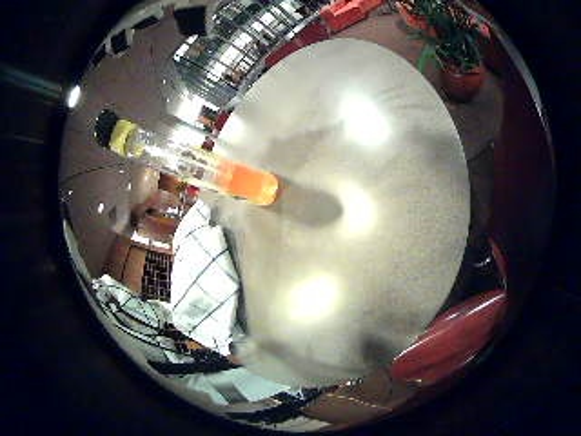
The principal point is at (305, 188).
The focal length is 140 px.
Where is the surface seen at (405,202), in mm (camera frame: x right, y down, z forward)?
(61, 12, 74)

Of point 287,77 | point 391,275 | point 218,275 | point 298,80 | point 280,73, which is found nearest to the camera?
point 391,275

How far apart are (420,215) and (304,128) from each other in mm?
149

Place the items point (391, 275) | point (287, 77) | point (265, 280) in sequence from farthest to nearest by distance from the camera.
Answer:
point (287, 77)
point (265, 280)
point (391, 275)

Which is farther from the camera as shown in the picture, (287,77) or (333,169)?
(287,77)

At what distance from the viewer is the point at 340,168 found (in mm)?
113

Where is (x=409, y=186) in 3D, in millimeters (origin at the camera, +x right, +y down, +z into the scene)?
(64, 2, 75)

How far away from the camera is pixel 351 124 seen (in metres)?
0.118

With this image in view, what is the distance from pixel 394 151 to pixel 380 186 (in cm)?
2.8

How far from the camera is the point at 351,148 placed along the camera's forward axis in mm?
112

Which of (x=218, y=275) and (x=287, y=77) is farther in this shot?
(x=287, y=77)

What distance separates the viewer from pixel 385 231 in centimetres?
7.7

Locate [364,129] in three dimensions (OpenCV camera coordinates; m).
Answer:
(0.047, -0.045, 0.108)

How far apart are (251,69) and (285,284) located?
4.303m

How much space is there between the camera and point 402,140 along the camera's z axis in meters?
0.085

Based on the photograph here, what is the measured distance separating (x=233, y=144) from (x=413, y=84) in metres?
0.433

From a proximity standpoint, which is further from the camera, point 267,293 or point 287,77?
point 287,77

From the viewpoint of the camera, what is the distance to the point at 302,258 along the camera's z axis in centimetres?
11.0

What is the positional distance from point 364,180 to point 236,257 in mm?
210

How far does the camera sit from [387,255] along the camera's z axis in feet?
0.233

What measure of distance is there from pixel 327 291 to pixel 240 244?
0.154 metres

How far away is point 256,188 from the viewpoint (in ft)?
0.444

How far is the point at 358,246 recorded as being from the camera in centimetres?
8.5
